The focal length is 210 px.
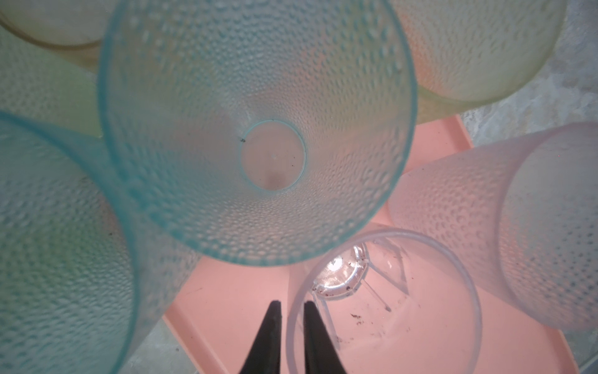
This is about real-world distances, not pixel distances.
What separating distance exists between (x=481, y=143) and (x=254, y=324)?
0.246 m

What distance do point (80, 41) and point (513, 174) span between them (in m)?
0.177

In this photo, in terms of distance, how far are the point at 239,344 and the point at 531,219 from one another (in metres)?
0.196

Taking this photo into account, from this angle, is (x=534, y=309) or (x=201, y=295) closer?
(x=534, y=309)

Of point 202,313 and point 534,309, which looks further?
point 202,313

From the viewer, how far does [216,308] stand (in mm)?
169

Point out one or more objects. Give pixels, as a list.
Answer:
- clear glass (388, 323)
- teal glass (258, 146)

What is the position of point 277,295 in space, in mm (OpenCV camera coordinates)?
(-14, 80, 173)

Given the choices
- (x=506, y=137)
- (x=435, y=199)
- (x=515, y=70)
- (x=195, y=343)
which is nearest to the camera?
(x=515, y=70)

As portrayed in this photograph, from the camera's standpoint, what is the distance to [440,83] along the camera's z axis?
0.075m

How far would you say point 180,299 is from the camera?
16.6 centimetres

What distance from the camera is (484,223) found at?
82 millimetres

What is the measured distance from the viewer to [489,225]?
0.265ft

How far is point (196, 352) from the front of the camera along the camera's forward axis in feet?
0.537

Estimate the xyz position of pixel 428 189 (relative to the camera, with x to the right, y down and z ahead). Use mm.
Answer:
(76, -1, 118)

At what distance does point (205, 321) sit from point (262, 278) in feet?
0.181

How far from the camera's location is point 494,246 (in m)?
0.080

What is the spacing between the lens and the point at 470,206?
88mm
